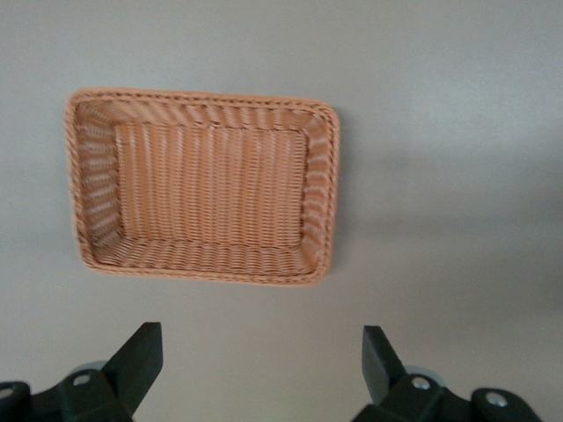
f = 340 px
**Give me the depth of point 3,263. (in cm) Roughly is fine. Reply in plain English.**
The z-distance from the camera to point 3,263 is 53 centimeters.

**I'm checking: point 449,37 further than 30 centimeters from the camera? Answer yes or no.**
Yes

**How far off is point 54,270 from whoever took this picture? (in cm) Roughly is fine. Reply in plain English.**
Point 54,270 sits 53 centimeters from the camera.

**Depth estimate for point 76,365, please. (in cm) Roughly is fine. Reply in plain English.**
Point 76,365 is at a depth of 57 centimeters.

